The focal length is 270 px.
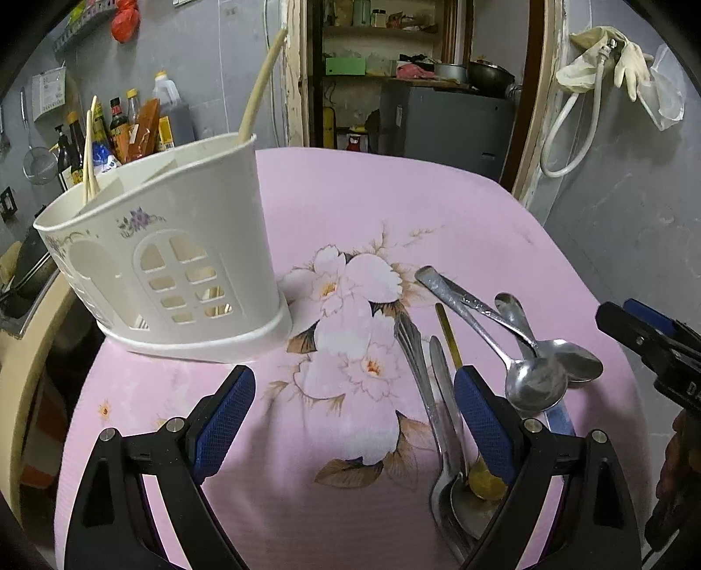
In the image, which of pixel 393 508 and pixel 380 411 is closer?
pixel 393 508

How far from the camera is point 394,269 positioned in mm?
223

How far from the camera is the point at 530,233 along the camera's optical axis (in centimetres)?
27.1

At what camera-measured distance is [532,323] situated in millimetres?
184

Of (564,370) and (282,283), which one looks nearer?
(564,370)

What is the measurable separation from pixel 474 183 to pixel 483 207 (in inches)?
3.20

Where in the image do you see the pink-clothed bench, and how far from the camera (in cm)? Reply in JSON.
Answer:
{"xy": [438, 197], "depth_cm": 31.6}

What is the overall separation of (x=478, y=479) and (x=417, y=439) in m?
0.044

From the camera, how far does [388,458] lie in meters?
0.124

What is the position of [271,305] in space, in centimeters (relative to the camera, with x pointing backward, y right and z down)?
(-16.1, -4.9, 0.6)

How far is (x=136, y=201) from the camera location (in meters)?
0.079

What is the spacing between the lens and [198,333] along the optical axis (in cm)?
14.3

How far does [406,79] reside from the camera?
2.802ft

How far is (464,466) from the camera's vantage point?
119 mm

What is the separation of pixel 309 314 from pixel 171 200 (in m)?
0.125

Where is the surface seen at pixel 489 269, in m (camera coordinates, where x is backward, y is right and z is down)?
(-0.227, 0.128, -0.024)

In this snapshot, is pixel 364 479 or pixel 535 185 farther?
pixel 535 185

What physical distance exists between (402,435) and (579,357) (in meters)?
0.141
